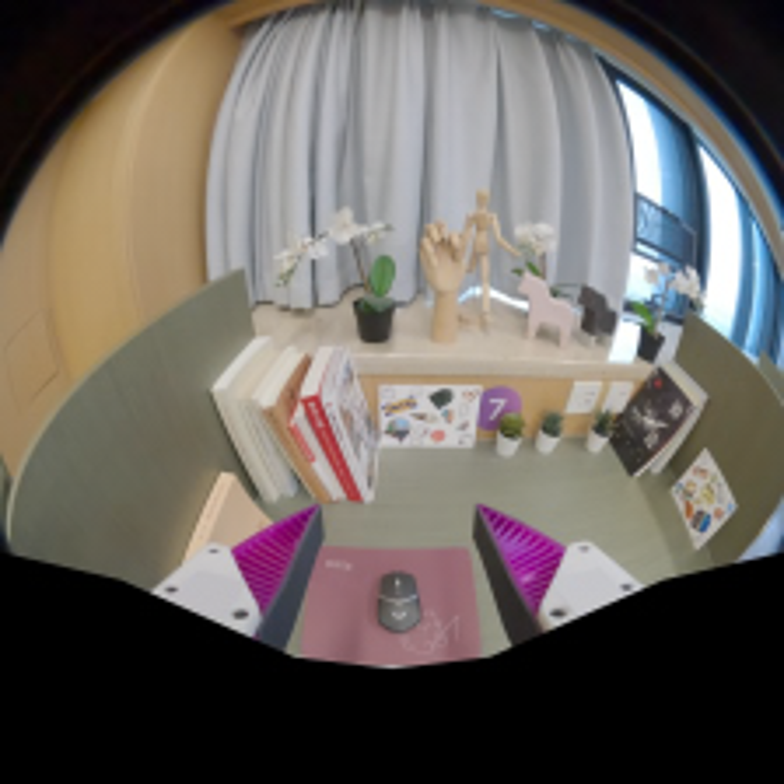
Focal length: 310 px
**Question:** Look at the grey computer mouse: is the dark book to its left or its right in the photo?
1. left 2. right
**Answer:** 2

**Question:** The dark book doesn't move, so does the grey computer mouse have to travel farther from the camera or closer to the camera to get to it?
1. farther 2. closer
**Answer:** 1

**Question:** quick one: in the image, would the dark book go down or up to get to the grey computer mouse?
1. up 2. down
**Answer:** 2

